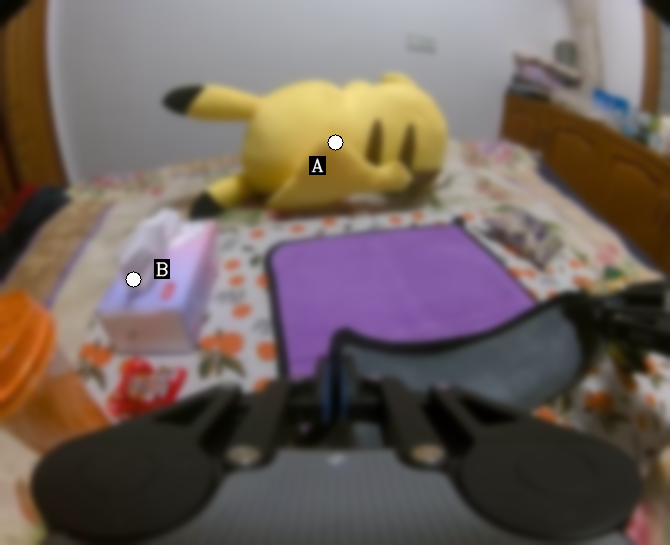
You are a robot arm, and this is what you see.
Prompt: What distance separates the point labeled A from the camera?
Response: 38.7 centimeters.

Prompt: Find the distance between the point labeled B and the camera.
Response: 21.1 centimeters.

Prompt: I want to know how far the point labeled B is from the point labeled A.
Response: 30.4 centimeters.

